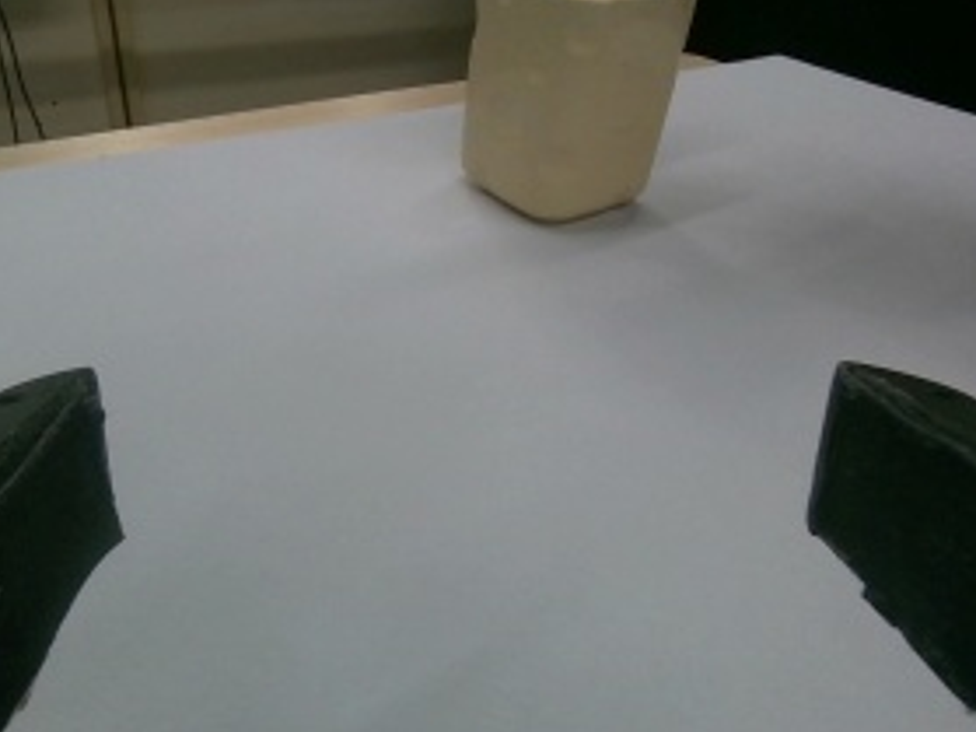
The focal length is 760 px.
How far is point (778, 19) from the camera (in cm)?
100.4
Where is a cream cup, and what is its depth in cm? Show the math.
Pixel: (571, 92)
Endpoints: (466, 80), (668, 104)
Size in the image = sqrt((668 - 466)^2 + (104 - 80)^2) = 203 px
True size: about 9.7 cm
Distance from the camera = focal length * true size / size in the image = 760 * 9.7 / 203 = 36.3 cm
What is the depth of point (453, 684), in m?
0.182
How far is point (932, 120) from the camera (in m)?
0.548
